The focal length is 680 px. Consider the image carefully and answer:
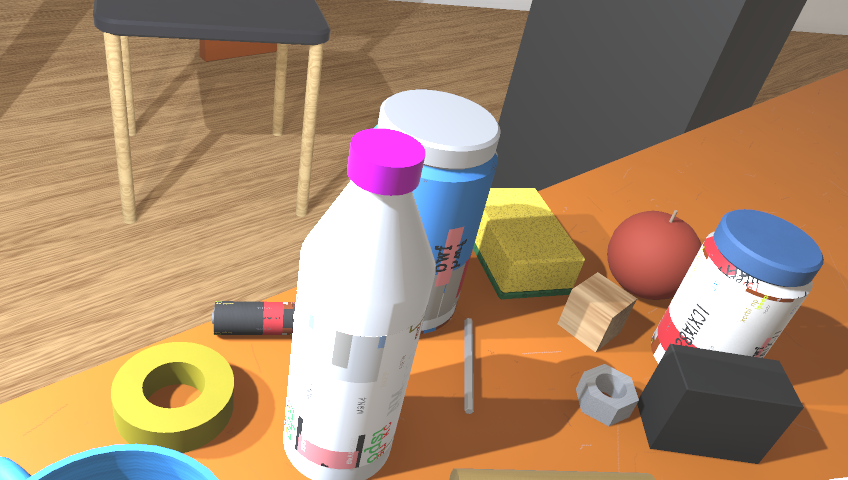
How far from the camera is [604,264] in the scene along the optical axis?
1.836ft

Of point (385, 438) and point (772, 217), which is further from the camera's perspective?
point (772, 217)

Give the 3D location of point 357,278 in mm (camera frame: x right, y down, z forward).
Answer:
(-27, 16, 276)

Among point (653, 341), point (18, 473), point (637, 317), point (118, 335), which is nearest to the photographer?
point (18, 473)

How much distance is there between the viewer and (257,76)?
216.2cm

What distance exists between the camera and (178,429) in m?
0.344

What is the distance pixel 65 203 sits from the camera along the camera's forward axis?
4.922ft

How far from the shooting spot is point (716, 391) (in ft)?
1.256

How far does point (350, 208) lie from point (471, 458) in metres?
0.186

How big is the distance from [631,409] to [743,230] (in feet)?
0.427

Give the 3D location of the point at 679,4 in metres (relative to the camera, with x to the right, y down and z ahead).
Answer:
(0.456, -0.420, 1.207)

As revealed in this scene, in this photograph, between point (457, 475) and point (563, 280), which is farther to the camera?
point (563, 280)

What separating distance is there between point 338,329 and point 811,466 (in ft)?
1.084

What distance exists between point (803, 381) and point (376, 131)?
0.392 m

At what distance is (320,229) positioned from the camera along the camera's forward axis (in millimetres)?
286

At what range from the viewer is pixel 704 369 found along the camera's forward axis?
15.57 inches

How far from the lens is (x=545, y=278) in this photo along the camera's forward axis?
0.498m
